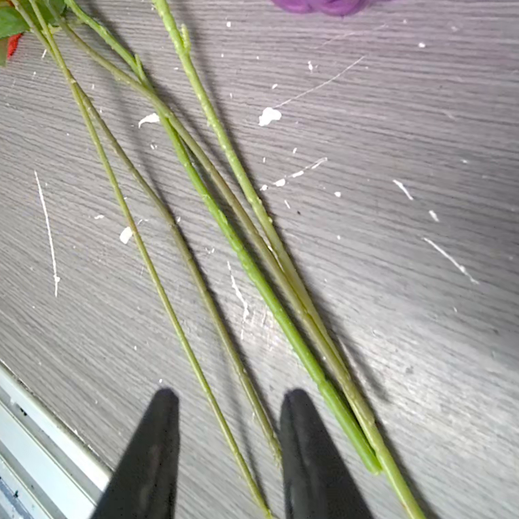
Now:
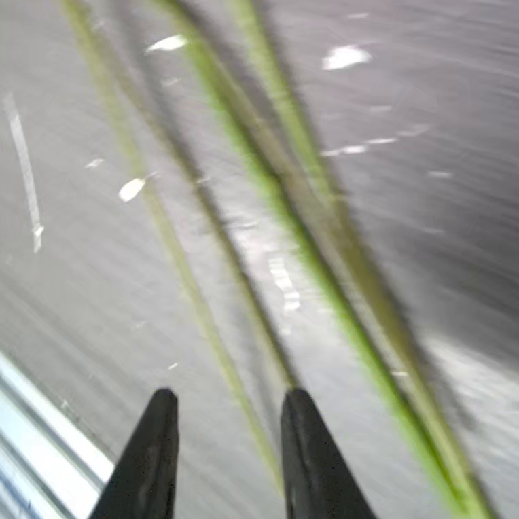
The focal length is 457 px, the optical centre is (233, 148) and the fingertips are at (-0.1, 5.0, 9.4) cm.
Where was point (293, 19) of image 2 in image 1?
[233, 92]
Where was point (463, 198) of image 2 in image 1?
[353, 209]
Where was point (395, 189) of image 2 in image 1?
[308, 209]
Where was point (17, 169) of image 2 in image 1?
[41, 230]
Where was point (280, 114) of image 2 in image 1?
[228, 161]
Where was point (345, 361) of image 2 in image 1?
[286, 354]
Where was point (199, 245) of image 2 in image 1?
[177, 273]
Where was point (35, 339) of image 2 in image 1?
[53, 376]
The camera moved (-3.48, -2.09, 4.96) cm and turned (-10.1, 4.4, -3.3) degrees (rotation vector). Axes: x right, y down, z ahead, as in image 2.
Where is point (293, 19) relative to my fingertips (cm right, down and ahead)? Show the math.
Same point in image 1: (233, 92)
Lens distortion: small
Without the rotation = (233, 92) rotated by (10.1, -4.4, 3.3) degrees = (203, 6)
Parallax in x = 203 − 293 = -90 px
Pixels from centre = 203 − 233 = -30 px
Depth = (focal length × move right − pixels from centre × move ahead) ÷ parallax = (457 × (-3.48) − (-30) × 4.96) ÷ (-90) = (-1590.36 − (-148.8)) ÷ (-90) = -1441.56 ÷ (-90) = 16.0 cm
Right of the camera ≈ 2.1 cm
Down from the camera ≈ -4.2 cm
Offset = (right, down, depth) − fingertips = (2.1, -4.2, 16.0) − (-0.1, 5.0, 9.4) = (2.2, -9.2, 6.6) cm
Between the fingers? no
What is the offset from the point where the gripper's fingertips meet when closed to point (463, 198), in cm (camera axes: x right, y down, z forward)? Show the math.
Same point in image 1: (353, 209)
Lens distortion: small
Without the rotation = (353, 209) rotated by (10.1, -4.4, 3.3) degrees = (314, 133)
Parallax in x = 314 − 463 = -149 px
Pixels from centre = 314 − 233 = 81 px
Depth = (focal length × move right − pixels from centre × move ahead) ÷ parallax = (457 × (-3.48) − 81 × 4.96) ÷ (-149) = (-1590.36 − 401.76) ÷ (-149) = -1992.12 ÷ (-149) = 13.4 cm
Right of the camera = (x − centre x) × depth ÷ focal length = (463 − 233) × 13.4 ÷ 457 = 6.7 cm
Down from the camera = (y − centre y) × depth ÷ focal length = (198 − 148) × 13.4 ÷ 457 = 1.5 cm
Offset = (right, down, depth) − fingertips = (6.7, 1.5, 13.4) − (-0.1, 5.0, 9.4) = (6.8, -3.5, 4.0) cm
Between the fingers? no
